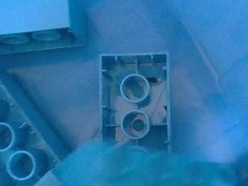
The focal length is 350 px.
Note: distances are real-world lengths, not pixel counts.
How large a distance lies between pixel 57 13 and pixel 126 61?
38mm

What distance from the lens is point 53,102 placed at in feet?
0.586

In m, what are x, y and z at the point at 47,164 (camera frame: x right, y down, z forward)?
(-0.036, 0.034, 0.166)

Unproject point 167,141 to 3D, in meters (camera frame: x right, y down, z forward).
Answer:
(0.021, 0.023, 0.159)

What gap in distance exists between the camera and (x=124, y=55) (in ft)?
0.514

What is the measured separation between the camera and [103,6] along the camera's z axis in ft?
0.596

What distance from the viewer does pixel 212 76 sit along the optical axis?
17.0 cm

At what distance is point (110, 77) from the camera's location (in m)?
0.167

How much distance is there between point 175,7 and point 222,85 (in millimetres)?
46

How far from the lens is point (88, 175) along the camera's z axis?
0.116m

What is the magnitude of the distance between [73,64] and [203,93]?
0.222 ft

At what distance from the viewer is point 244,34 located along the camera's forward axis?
0.385 feet

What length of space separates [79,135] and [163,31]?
0.068 metres

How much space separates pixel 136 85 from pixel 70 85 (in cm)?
3.6

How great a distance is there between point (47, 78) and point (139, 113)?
0.176ft

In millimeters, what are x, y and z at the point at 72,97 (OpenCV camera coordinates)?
(-26, 2, 178)

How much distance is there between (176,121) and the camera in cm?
16.9

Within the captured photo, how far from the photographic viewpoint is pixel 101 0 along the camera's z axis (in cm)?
18.2
